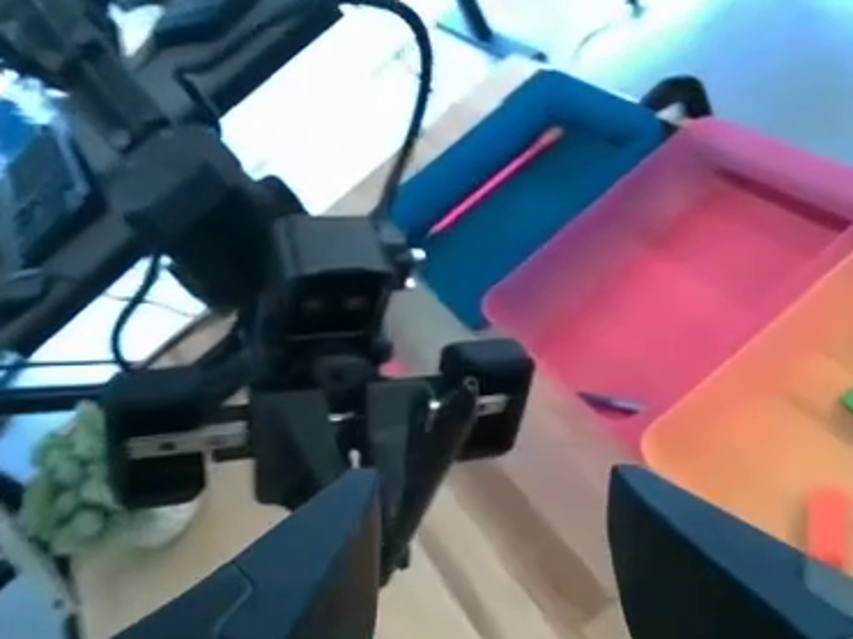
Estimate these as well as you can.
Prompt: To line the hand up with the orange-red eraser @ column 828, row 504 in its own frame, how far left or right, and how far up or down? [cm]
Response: 23.4 to the right, then 18.3 down

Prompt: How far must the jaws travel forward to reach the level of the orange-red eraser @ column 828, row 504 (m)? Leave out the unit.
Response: 0.304

